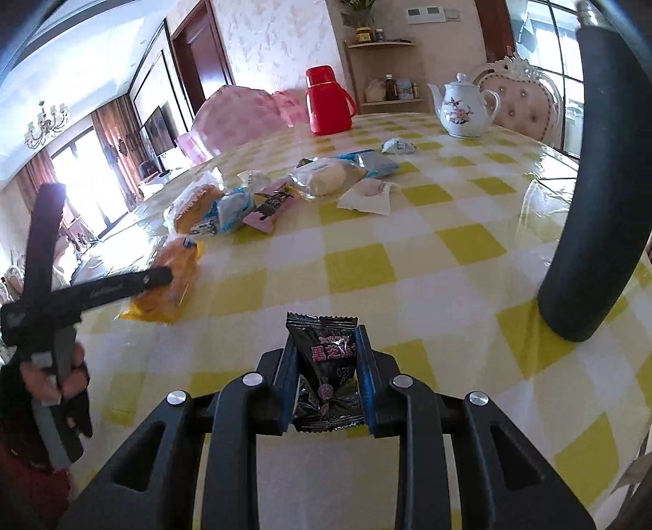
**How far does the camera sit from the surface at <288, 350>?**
approximately 9.7 centimeters

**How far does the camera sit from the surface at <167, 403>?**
approximately 5.8 centimeters

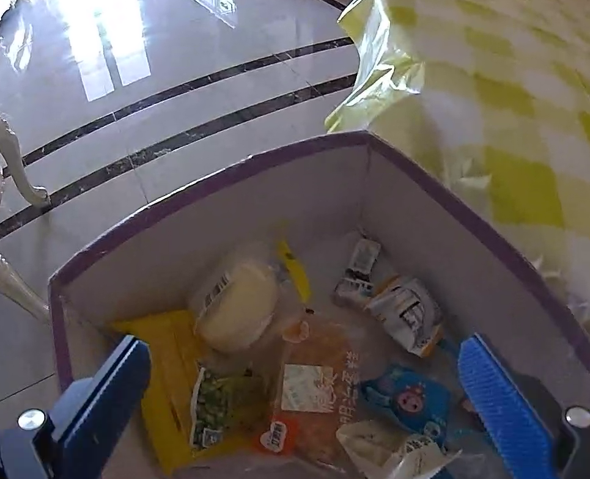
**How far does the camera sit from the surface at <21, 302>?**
approximately 81.9 centimeters

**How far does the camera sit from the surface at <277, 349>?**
approximately 24.7 centimeters

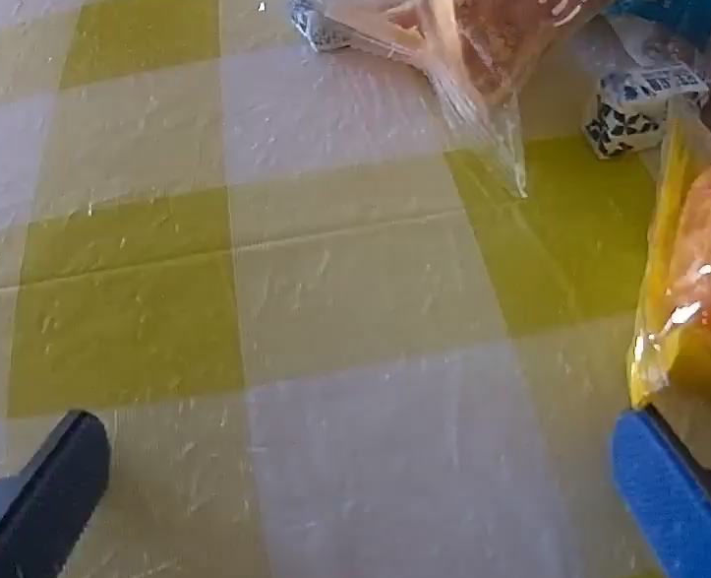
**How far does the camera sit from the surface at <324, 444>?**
approximately 11.9 centimeters

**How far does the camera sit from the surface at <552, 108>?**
approximately 16.8 centimeters

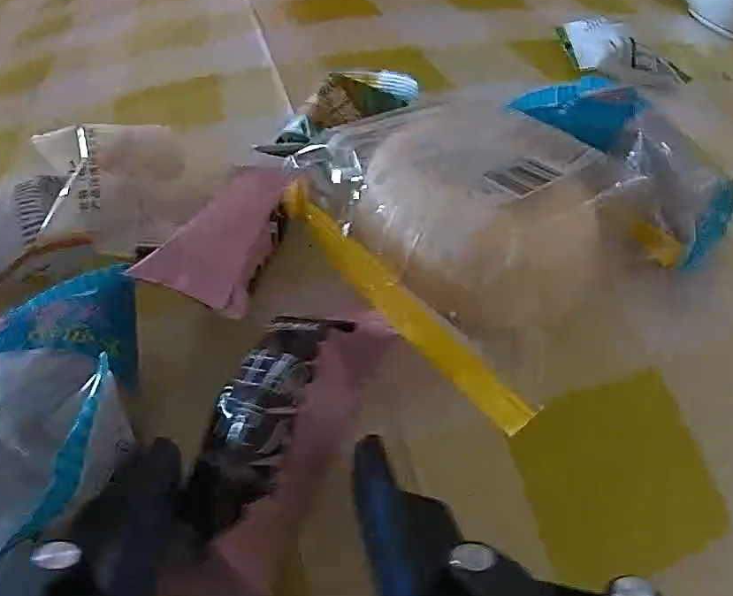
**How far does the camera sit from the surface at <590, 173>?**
approximately 14.8 centimeters

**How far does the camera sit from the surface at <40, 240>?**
approximately 15.3 centimeters

